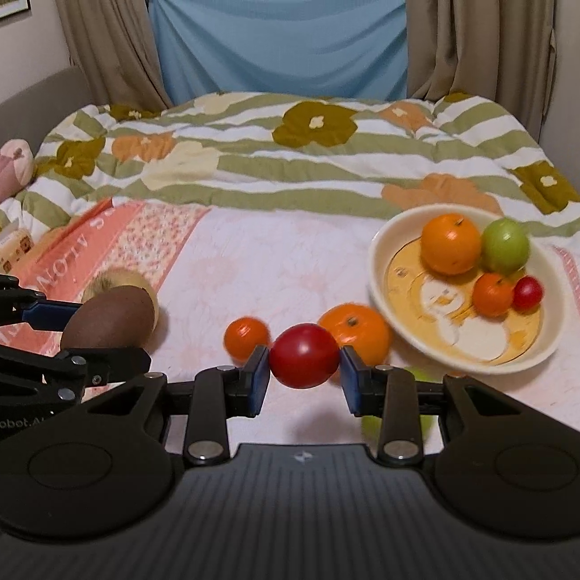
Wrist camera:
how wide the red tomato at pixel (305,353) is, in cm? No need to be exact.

around 3 centimeters

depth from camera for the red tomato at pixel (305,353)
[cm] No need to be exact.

around 13 centimeters

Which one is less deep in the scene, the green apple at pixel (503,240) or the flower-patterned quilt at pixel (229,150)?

the green apple

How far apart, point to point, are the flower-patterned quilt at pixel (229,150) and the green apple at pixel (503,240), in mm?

around 814 millimeters

